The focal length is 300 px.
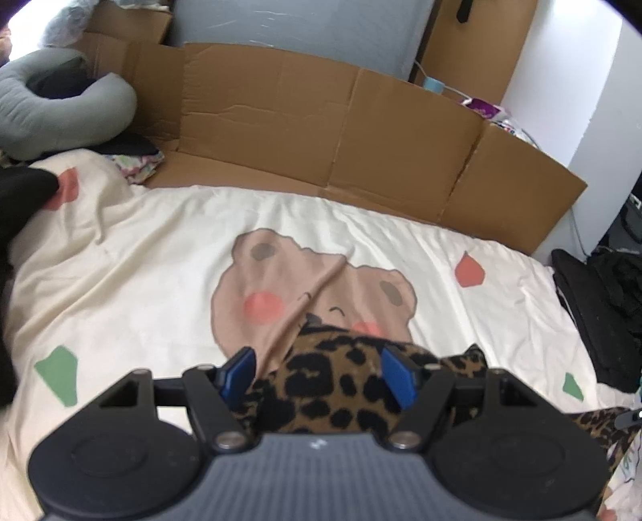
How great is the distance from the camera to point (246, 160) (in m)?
0.47

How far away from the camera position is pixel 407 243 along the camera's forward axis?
0.40 meters

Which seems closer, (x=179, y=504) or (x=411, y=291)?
(x=179, y=504)

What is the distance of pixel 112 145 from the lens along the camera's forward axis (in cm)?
30.6

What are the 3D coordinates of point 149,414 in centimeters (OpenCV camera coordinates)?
(-4.4, 3.6, 6.0)

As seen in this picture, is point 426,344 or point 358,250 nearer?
point 426,344

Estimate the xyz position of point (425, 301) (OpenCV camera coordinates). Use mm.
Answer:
(124, 29, 326)

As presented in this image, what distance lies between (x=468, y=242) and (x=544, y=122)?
30.9 centimetres

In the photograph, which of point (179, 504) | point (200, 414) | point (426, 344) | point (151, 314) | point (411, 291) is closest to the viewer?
point (179, 504)

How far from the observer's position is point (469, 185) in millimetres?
425

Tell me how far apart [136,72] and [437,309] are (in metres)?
0.59

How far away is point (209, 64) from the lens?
352mm

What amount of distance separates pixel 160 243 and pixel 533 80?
0.73 metres

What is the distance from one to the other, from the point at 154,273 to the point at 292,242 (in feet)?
0.52

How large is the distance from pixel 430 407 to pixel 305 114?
0.45 metres

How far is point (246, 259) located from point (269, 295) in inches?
2.01

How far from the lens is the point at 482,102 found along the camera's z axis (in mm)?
363

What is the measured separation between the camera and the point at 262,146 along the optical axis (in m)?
0.45

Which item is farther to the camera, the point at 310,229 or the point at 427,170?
the point at 427,170

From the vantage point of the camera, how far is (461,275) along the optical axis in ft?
1.26

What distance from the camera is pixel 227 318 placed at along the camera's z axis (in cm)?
24.5

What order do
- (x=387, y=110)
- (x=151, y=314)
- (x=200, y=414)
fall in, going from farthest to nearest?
(x=387, y=110) > (x=151, y=314) > (x=200, y=414)

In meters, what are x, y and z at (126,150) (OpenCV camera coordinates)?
(-0.272, -0.177, 0.319)
